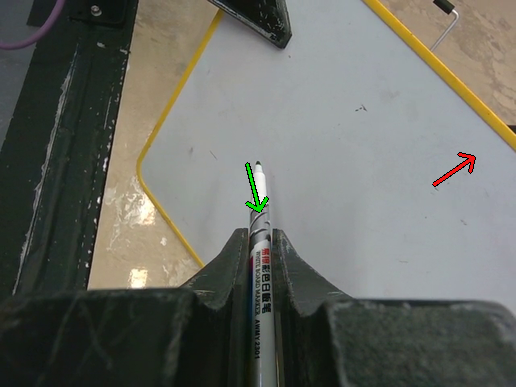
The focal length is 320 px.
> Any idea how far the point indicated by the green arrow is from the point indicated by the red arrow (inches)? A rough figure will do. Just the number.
5
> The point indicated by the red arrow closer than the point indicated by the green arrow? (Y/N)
N
